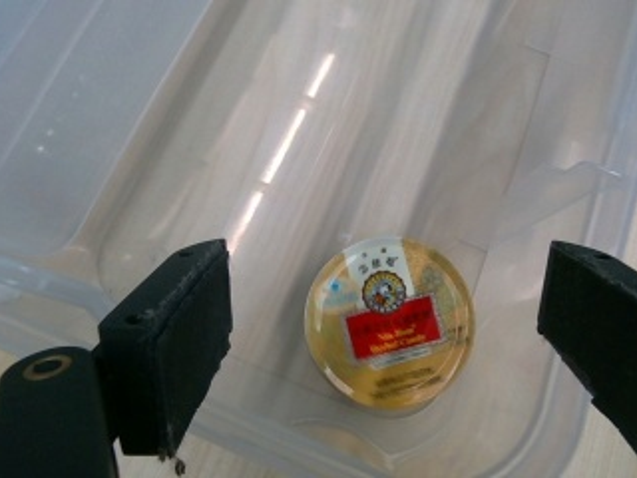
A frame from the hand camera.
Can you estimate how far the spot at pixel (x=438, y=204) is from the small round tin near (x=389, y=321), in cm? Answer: 7.3 cm
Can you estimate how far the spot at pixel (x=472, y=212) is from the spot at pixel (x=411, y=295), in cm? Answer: 6.7 cm
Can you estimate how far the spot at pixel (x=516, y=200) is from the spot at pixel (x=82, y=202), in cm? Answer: 22.0 cm
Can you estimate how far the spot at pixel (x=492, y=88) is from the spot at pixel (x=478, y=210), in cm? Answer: 7.2 cm
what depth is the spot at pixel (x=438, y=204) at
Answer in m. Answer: 0.216 m
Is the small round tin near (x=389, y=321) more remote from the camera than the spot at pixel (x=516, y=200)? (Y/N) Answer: N
